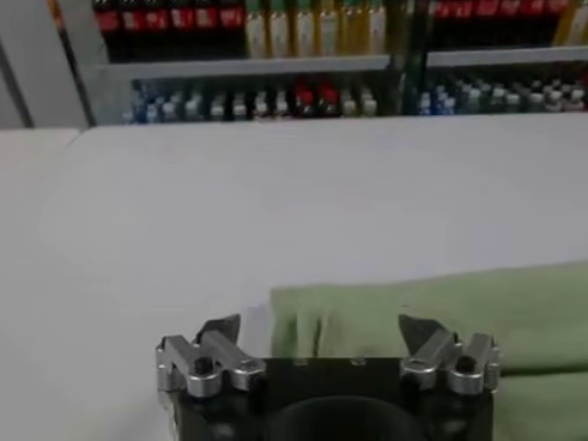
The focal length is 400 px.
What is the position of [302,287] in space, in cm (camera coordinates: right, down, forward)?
(0.7, 5.3, 31.8)

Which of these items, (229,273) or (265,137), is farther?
(265,137)

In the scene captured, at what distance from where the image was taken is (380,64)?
122.5 centimetres

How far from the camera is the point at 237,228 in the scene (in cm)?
38.2

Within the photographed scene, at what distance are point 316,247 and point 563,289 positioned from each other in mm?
200

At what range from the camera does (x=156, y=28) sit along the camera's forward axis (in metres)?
1.165

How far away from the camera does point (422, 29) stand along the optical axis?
3.603 ft

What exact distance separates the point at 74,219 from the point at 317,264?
25.5 cm

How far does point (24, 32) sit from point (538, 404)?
87.14 inches

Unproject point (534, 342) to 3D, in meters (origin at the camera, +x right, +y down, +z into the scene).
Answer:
(0.165, 0.083, 0.266)

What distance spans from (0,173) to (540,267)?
59.7cm

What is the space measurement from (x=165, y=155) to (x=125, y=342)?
11.45 inches

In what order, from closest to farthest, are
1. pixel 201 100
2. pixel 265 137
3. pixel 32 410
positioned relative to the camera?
pixel 32 410, pixel 265 137, pixel 201 100

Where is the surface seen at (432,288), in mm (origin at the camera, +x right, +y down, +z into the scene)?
(110, 54, 311)

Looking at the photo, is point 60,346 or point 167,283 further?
point 167,283

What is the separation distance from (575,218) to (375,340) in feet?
0.841

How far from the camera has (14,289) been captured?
324 mm

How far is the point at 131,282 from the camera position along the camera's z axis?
0.327 metres

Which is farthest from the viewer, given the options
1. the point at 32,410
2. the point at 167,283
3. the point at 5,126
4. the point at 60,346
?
the point at 5,126

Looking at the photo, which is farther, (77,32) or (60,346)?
(77,32)

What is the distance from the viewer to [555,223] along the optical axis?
1.230ft

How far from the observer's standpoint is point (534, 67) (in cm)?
148.3

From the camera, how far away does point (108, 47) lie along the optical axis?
1.204 m
